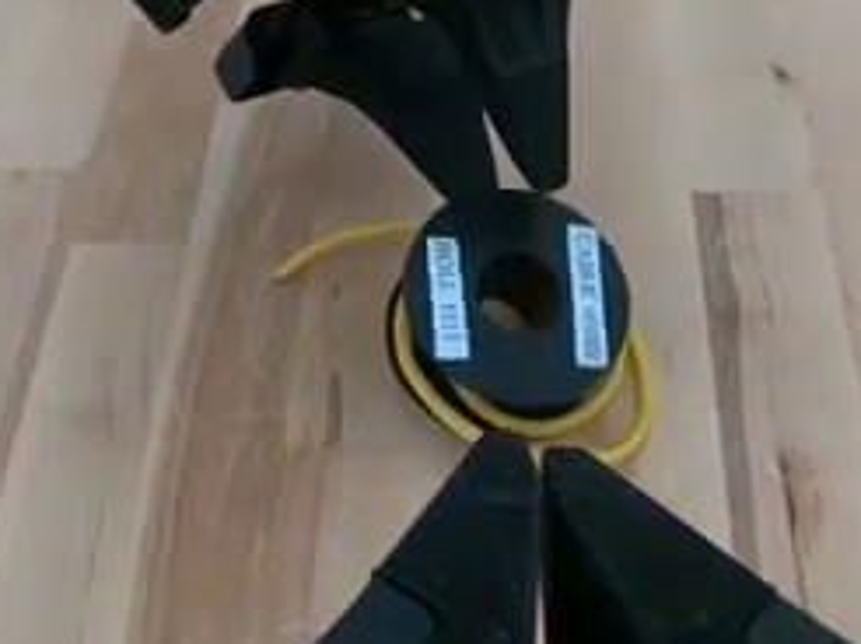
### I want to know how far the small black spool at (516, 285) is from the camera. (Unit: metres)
0.339 m from the camera.

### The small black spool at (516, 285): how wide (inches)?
That'd be about 2.6 in.

